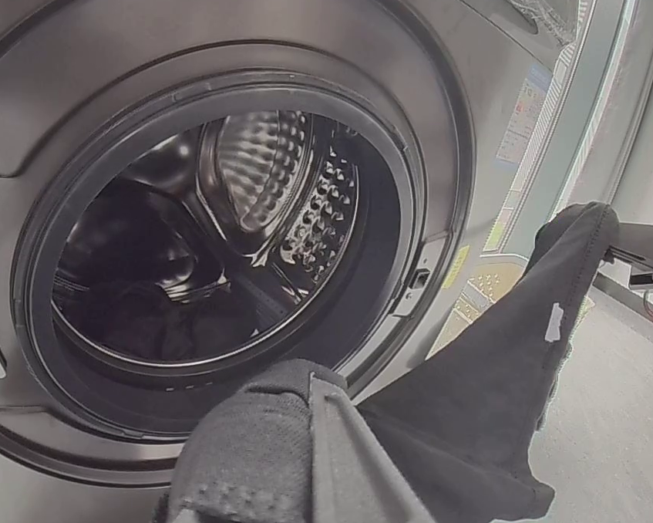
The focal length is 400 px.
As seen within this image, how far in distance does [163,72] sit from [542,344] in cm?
25.8

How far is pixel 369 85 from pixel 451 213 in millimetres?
180

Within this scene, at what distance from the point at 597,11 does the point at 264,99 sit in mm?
2171

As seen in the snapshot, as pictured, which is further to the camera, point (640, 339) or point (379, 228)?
point (640, 339)

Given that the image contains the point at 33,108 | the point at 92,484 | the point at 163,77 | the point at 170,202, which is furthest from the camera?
the point at 170,202

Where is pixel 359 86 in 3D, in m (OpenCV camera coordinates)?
(0.024, -0.115, 0.250)

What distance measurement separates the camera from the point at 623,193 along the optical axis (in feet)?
6.353

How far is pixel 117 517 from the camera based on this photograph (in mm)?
355

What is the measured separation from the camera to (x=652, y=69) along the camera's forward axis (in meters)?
1.581

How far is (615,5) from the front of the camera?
1474 millimetres

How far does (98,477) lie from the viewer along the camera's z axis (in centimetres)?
30.6

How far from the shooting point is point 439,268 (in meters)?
0.430

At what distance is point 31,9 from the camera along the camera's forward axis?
12.1 centimetres

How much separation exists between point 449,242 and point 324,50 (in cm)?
25.5

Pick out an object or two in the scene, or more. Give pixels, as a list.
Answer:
- cloth (252, 447)

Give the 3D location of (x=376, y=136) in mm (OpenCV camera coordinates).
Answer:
(37, -88, 277)

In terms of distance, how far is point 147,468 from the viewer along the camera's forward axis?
338mm

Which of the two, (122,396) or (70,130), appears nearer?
(70,130)
